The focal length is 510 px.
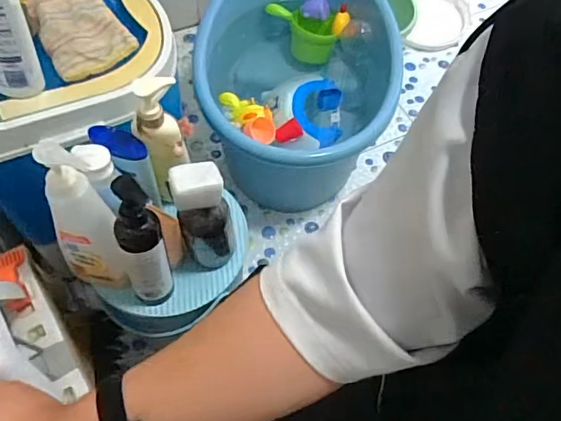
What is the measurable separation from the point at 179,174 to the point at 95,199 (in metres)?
0.108

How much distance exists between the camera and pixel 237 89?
1.224 m

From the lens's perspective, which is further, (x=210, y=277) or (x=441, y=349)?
(x=210, y=277)

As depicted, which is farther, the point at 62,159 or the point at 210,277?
the point at 210,277

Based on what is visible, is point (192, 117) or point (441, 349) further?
point (192, 117)

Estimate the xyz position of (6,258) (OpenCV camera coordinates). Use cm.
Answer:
(-38.9, 6.9, 73.5)

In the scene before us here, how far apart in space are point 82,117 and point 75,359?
1.086ft

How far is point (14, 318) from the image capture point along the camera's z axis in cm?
70.4

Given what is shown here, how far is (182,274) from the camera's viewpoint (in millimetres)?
780

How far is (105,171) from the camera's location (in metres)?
0.657

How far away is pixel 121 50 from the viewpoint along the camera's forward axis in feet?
2.436

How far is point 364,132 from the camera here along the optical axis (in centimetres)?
97.7

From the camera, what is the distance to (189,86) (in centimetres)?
138.2

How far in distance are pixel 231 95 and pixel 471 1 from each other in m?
1.018

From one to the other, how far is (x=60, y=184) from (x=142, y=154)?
136 mm

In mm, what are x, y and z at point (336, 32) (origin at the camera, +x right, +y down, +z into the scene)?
(128, -408, 1154)

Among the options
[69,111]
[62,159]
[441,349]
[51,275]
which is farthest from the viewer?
[51,275]

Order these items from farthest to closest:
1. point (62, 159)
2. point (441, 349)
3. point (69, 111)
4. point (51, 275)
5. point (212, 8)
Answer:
point (212, 8) → point (51, 275) → point (69, 111) → point (62, 159) → point (441, 349)

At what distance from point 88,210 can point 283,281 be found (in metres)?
0.351

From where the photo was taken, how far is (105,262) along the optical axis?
685 mm

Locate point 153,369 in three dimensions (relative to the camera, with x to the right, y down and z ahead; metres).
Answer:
(-0.097, 0.121, 0.391)

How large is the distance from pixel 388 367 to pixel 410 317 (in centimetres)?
4.1

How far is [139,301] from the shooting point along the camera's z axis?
2.478 ft
